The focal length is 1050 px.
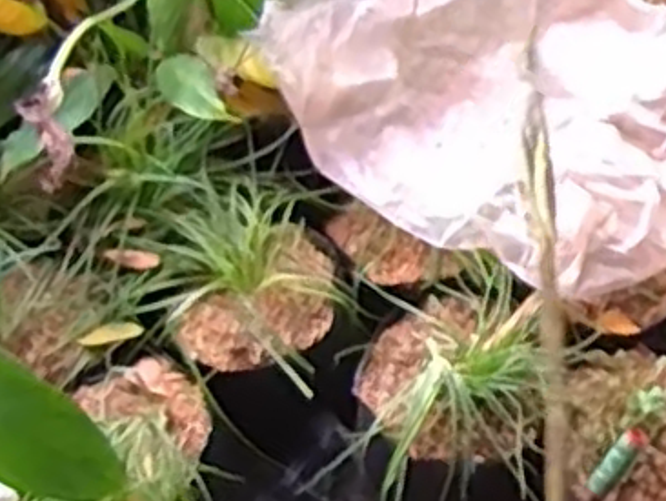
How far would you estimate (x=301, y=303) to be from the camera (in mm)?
868

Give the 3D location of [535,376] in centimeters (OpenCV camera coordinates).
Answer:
(15.1, 9.4, 77.2)

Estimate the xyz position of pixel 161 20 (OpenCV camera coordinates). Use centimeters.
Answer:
(-15.5, -20.8, 96.9)

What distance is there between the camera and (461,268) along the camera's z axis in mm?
859

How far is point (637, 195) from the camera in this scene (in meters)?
0.787

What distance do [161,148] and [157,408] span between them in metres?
0.238

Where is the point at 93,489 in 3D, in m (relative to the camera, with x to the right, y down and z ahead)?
(-0.165, 0.165, 0.728)

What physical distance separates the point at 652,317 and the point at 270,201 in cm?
33.2

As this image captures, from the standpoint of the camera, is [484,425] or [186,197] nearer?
[484,425]

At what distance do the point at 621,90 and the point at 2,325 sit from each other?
1.819 feet

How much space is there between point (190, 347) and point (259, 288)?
74 millimetres

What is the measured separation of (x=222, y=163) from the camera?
0.925 meters

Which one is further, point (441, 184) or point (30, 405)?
point (441, 184)

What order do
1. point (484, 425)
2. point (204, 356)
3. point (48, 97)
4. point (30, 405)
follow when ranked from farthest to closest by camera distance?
point (204, 356) → point (484, 425) → point (30, 405) → point (48, 97)

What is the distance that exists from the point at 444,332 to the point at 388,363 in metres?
0.053

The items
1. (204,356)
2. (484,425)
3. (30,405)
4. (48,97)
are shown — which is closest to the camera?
(48,97)

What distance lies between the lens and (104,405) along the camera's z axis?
83.6cm

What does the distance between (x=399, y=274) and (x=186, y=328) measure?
18.3 centimetres

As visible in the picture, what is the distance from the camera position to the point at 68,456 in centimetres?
71.0

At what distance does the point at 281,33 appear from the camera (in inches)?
34.15

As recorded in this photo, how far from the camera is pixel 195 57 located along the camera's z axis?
3.111 feet

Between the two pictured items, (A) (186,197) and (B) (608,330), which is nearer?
(B) (608,330)

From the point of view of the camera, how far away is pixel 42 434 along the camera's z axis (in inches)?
27.42
